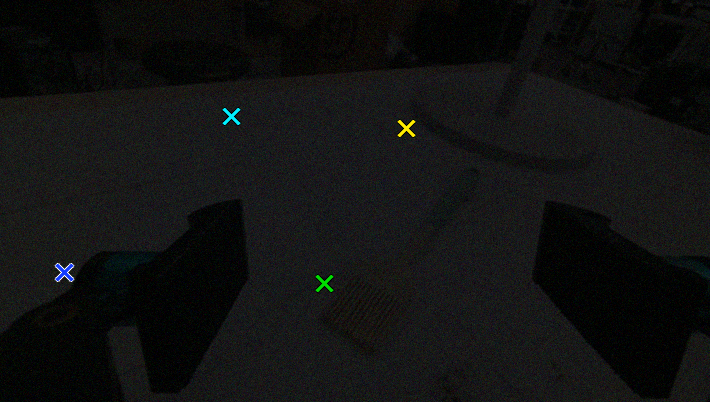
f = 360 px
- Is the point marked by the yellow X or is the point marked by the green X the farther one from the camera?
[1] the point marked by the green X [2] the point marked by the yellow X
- 2
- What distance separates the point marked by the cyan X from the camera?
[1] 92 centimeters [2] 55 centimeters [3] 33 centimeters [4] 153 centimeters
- 3
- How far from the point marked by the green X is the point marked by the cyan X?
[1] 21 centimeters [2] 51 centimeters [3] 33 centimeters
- 1
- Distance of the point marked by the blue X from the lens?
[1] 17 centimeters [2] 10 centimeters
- 1
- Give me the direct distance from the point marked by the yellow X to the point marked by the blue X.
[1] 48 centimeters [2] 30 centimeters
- 2
